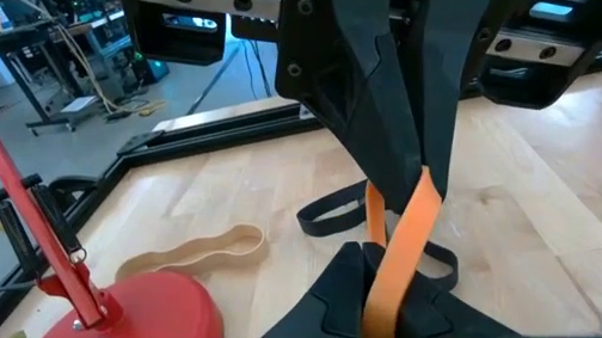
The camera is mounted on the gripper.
[INFO] distance camera to point <24, 7>: 4068 mm
[INFO] est. distance point <24, 7> to point <222, 155>: 4662 mm
[INFO] direct distance point <335, 68>–point <210, 252>: 294 mm
[INFO] farther one between point <518, 122> and point <222, 155>: Point <222, 155>
[INFO] depth reading for point <335, 68>: 131 mm
[INFO] Distance (point <517, 4>, point <518, 122>): 346 mm
